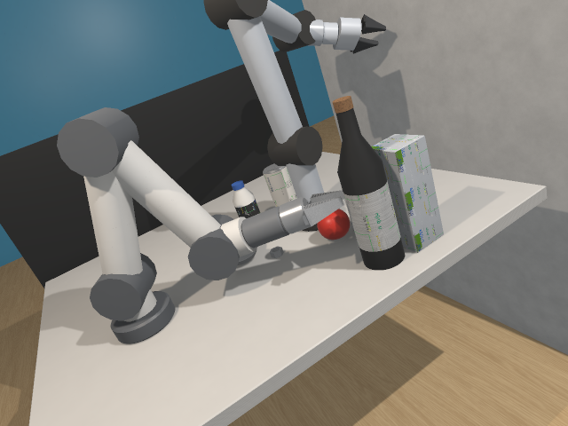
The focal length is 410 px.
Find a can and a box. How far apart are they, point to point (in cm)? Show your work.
Can: at (279, 184), depth: about 105.3 cm
Box: at (411, 189), depth: about 69.1 cm
Offset in the image plane: about 23.1 cm
Depth offset = 105.3 - 69.1 = 36.2 cm
Distance = sqrt(offset in the image plane^2 + depth offset^2) = sqrt(23.1^2 + 36.2^2) = 42.9 cm
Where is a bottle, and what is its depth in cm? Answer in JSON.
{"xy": [244, 201], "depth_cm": 100.0}
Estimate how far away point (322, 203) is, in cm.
68.4
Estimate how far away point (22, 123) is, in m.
3.470
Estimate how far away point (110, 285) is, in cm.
72.2
